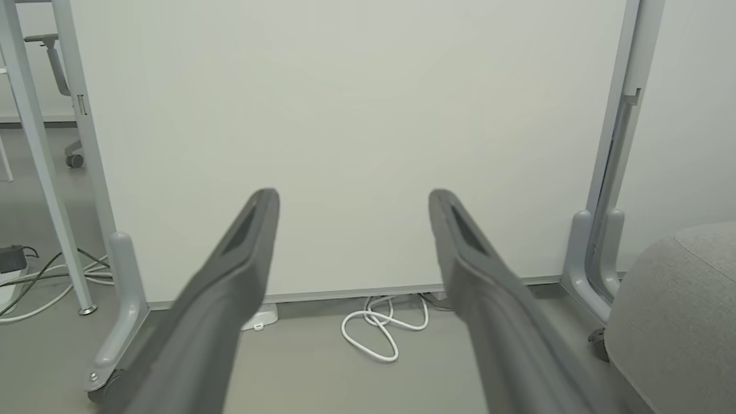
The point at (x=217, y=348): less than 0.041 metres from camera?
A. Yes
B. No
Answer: B.
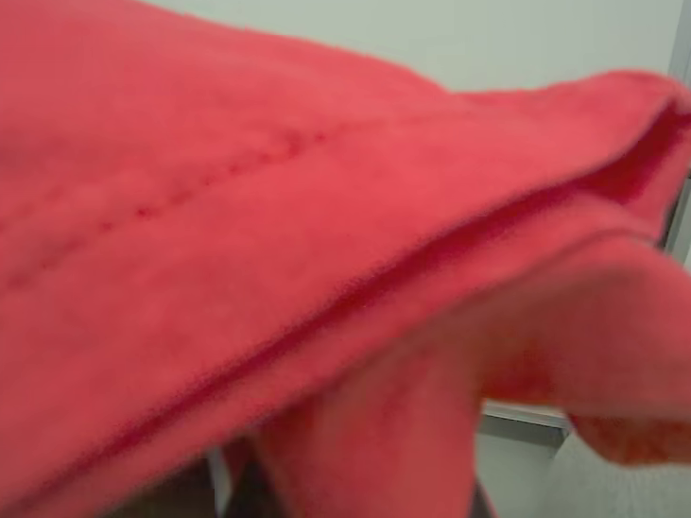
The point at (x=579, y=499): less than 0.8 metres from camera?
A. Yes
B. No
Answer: A.
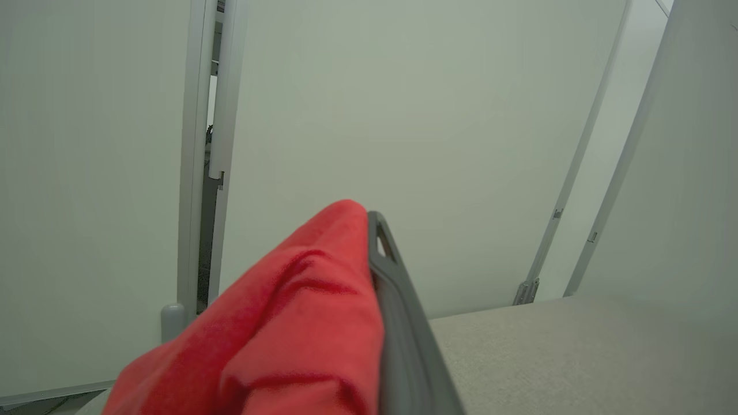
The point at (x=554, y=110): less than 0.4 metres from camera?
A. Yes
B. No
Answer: B.
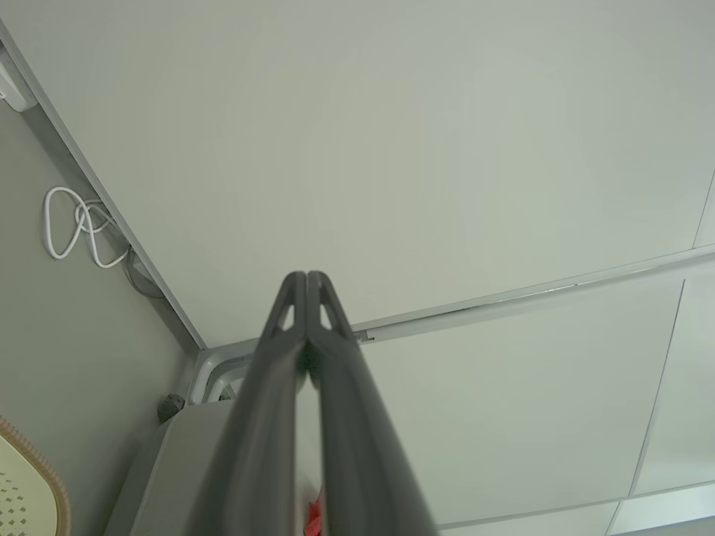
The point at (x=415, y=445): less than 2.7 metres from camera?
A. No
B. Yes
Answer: B.
